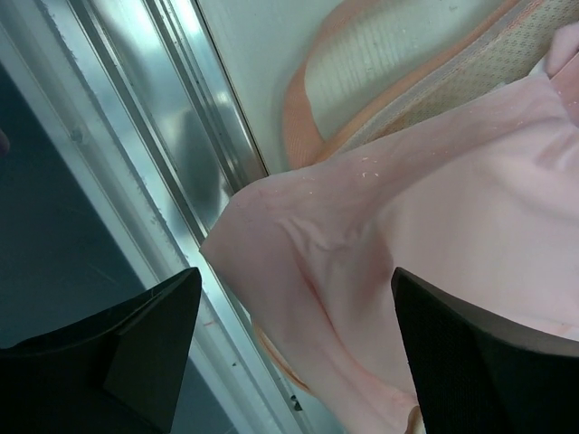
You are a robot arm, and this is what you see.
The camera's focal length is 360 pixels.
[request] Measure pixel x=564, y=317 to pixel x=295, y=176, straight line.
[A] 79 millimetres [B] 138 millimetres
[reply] B
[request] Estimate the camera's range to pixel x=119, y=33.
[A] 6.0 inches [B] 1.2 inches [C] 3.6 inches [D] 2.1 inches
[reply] A
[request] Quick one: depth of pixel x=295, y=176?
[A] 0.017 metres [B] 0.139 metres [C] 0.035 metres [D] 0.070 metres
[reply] B
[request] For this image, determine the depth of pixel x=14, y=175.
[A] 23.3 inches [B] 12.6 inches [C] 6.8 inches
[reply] C
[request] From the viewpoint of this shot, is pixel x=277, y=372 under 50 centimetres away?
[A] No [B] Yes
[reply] B
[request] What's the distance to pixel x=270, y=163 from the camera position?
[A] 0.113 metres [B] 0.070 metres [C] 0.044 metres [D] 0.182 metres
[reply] D
